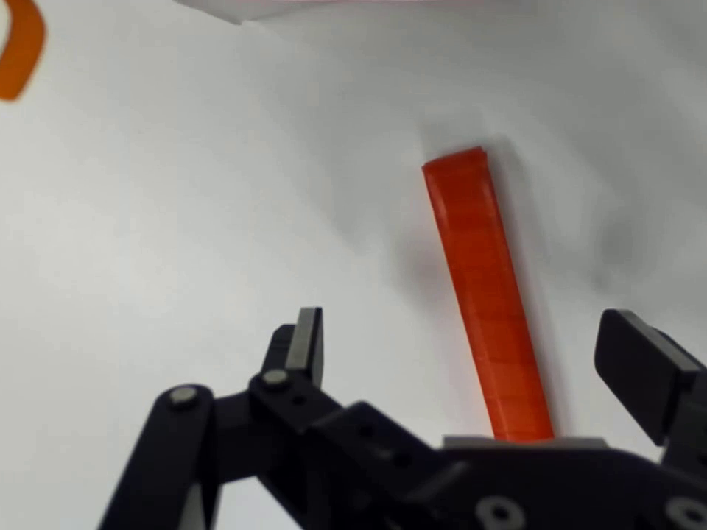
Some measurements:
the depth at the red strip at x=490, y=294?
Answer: Approx. 0.169 m.
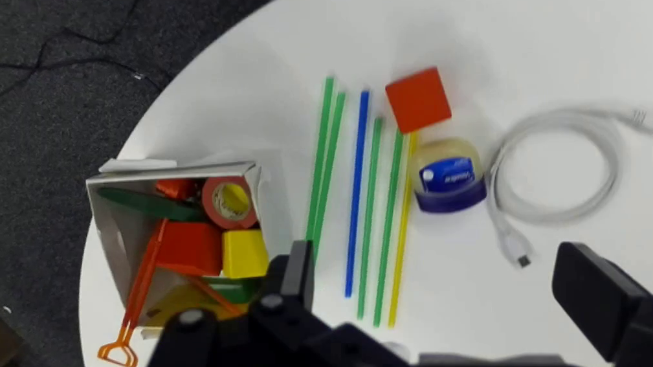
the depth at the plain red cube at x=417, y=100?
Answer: Approx. 0.410 m.
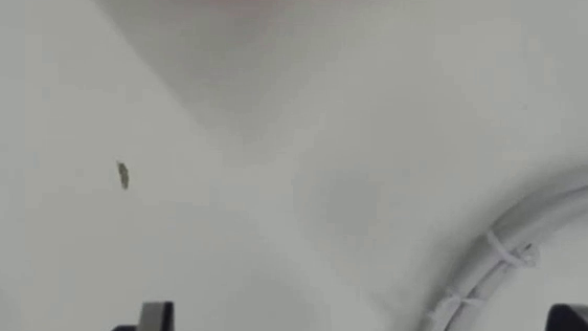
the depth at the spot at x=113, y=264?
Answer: Approx. 0.201 m.
